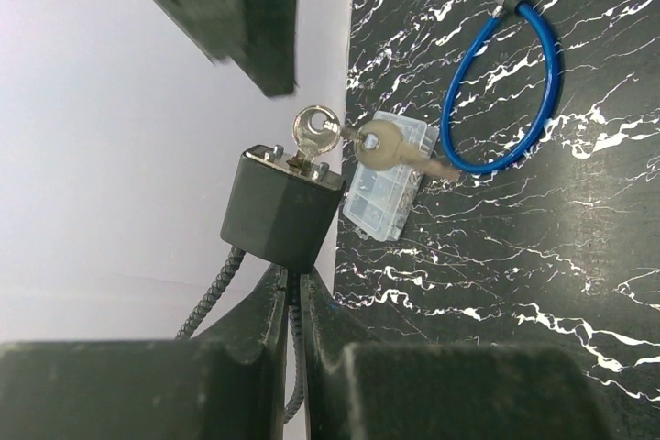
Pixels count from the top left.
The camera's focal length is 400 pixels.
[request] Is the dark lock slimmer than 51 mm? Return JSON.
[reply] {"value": true}
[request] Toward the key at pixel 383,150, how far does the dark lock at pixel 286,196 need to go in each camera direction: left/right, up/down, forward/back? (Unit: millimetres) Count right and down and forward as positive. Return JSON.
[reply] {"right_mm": 31, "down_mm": -15, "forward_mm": 5}
